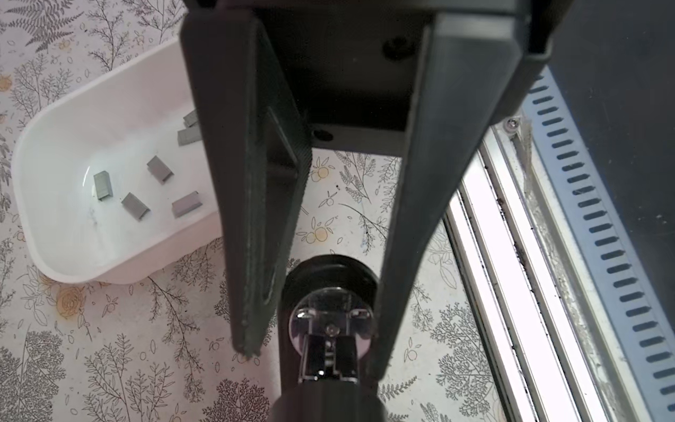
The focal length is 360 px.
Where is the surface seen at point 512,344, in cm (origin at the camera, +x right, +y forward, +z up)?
(14.3, 28.4, -10.3)

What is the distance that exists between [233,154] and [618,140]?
366 mm

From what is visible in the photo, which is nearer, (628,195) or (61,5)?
(628,195)

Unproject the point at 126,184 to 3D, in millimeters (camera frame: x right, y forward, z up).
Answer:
(-214, 360, 23)

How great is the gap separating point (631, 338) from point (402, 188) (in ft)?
0.991

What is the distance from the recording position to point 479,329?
0.297 meters

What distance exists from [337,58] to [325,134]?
1.54 inches

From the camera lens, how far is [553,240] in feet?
0.994

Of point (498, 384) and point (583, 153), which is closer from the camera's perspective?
point (498, 384)

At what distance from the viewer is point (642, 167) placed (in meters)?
0.317

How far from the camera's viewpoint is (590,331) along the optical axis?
10.86 inches

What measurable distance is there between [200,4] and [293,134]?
41mm

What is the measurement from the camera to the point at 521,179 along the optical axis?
1.057 ft

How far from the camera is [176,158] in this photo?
364 millimetres

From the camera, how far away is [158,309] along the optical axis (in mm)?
315

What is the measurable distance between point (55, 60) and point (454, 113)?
0.521m

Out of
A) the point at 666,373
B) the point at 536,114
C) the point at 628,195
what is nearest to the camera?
the point at 666,373

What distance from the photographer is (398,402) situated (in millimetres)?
271

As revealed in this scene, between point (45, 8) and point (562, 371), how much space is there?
67.1 cm

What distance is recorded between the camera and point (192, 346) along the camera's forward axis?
300 mm

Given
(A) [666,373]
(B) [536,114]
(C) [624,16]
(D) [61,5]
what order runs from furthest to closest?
(D) [61,5] → (C) [624,16] → (B) [536,114] → (A) [666,373]

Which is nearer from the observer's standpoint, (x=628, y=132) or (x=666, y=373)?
(x=666, y=373)

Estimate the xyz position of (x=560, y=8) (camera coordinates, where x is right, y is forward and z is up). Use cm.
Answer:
(5.2, 9.0, 4.3)
